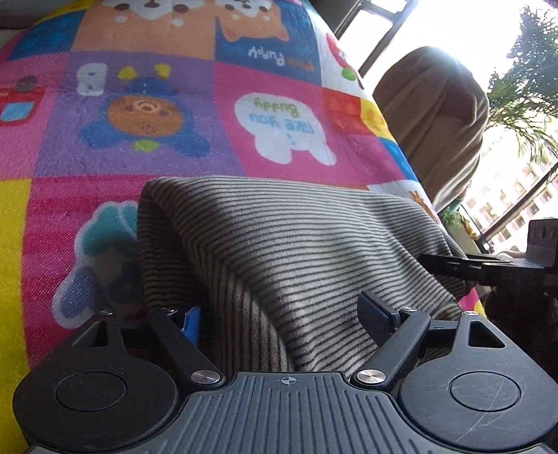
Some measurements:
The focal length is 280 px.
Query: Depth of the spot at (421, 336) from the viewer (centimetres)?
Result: 7.9 cm
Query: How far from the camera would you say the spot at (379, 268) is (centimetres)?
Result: 16.9 cm
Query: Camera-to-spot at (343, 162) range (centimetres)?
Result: 38.4 cm
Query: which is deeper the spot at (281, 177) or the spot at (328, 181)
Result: the spot at (328, 181)
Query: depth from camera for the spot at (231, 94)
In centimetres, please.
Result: 33.8 cm
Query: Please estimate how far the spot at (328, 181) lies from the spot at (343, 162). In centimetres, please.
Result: 6.5 cm
